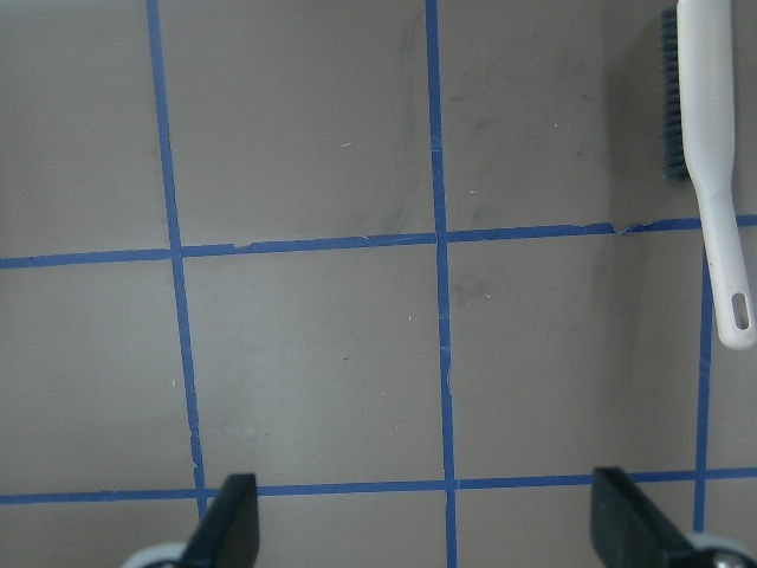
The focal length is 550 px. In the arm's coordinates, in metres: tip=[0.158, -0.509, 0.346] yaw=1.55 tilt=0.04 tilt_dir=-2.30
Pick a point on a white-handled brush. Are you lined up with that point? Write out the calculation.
White-handled brush: pixel (698, 46)
Going straight down, the gripper lands at: (408, 318)
Offset right in the picture ≈ 0.223 m
Offset up in the picture ≈ 0.212 m
Picture right, in the arm's axes = (cos(yaw), sin(yaw)) = (cos(1.55), sin(1.55)) = (0.021, 1.000)
Picture up, in the arm's axes = (-sin(yaw), cos(yaw)) = (-1.000, 0.021)
Move = offset right × picture right + offset up × picture up = 0.223 × (0.021, 1.000) + 0.212 × (-1.000, 0.021) = (-0.207, 0.227) m
New position = tip + move = (0.158, -0.509) + (-0.207, 0.227) = (-0.049, -0.282) m
Length of the move = √((-0.207)² + 0.227²) = 0.307 m
Lined up (within 0.02 m)? 0.307 ≥ 0.02, so no
